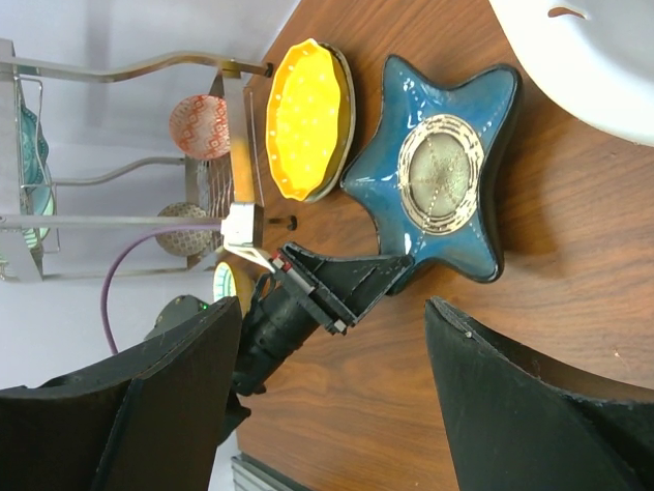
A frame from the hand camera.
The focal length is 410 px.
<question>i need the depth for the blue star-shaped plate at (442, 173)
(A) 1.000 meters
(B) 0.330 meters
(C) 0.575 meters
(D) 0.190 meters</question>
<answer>B</answer>
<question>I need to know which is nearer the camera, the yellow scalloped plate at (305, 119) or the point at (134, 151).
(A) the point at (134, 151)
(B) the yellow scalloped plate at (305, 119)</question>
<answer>B</answer>
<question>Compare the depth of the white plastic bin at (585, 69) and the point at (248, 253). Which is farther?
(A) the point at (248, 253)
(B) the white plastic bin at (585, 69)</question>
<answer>A</answer>
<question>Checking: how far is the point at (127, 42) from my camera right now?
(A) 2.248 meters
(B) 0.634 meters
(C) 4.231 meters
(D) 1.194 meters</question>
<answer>B</answer>
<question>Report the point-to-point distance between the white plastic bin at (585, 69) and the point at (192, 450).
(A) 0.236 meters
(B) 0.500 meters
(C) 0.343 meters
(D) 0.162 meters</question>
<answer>D</answer>
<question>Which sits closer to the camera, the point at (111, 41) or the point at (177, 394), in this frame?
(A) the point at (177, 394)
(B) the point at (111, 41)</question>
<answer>A</answer>
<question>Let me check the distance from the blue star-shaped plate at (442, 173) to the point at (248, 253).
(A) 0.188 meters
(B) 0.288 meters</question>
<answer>A</answer>
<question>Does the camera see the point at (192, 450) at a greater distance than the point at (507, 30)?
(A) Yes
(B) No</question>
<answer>B</answer>
